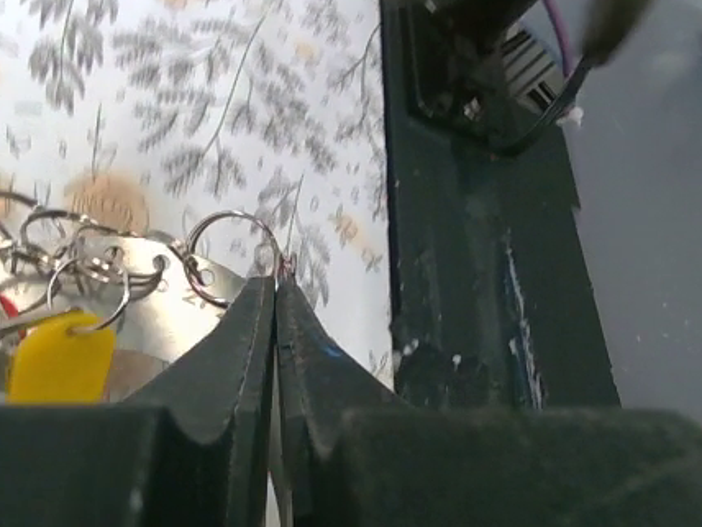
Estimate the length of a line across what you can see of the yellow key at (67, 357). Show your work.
Actual size ≈ 2.2 cm
Edge pixels: (13, 357), (110, 357)
Apparent size = 110 − 13 = 97 px
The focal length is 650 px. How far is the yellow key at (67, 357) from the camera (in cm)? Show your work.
Depth = focal length × actual size ÷ apparent size = 650 × 2.2 ÷ 97 = 14.7 cm
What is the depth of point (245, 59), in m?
0.29
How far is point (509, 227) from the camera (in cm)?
31.8
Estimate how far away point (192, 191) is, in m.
0.24
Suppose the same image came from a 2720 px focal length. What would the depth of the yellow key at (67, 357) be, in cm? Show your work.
Depth = focal length × actual size ÷ apparent size = 2720 × 2.2 ÷ 97 = 61.7 cm
